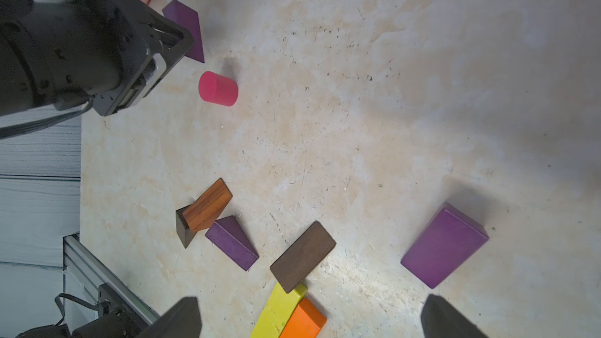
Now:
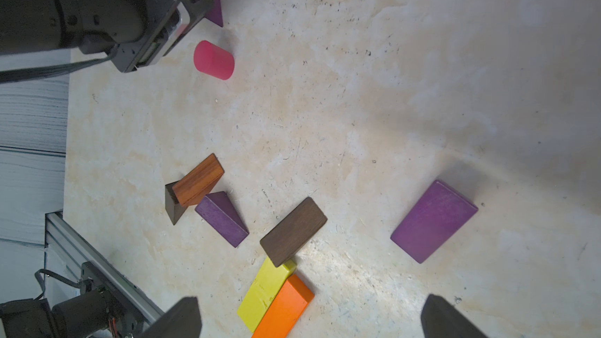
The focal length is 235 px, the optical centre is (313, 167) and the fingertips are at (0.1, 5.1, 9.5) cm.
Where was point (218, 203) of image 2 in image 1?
[228, 228]
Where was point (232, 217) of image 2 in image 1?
[241, 241]
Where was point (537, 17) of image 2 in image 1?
[539, 40]
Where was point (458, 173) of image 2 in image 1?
[466, 198]
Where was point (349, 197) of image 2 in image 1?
[357, 221]
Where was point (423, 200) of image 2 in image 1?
[432, 225]
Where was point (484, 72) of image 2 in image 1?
[488, 95]
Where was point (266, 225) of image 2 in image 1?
[275, 249]
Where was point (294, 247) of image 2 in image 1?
[304, 273]
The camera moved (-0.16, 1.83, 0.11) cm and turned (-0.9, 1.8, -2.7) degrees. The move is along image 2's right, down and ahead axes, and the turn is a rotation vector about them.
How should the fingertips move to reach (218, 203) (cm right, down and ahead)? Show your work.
Match in image 1: (228, 228)
Lens distortion: small, but non-square pixels can throw off triangulation
Depth: about 26.7 cm
Right of the camera: about -10.7 cm
Down from the camera: about 3.7 cm
From the fingertips = (right, down, depth) - fingertips = (-10.7, 3.7, 26.7) - (0.1, 5.1, 9.5) = (-10.8, -1.4, 17.2) cm
Would closing now pinch that exact spot? no
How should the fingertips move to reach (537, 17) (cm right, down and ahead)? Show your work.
Match in image 1: (539, 40)
Lens distortion: small
With the camera's turn undone = (539, 40) rotated by (0.9, -1.8, 2.7) degrees = (533, 49)
Shift in y = 49 - 17 = 32 px
Pixels from centre = 49 - 167 = -118 px
Depth = (focal length * move down - pixels from centre * move ahead) / shift = (235 * 1.83 - (-118) * 0.11) / 32 = (430.05 - (-12.98)) / 32 = 443.03 / 32 = 13.8 cm
Right of the camera: about 13.1 cm
Down from the camera: about -8.2 cm
From the fingertips = (right, down, depth) - fingertips = (13.1, -8.2, 13.8) - (0.1, 5.1, 9.5) = (13.0, -13.3, 4.3) cm
Would closing now pinch that exact spot? no
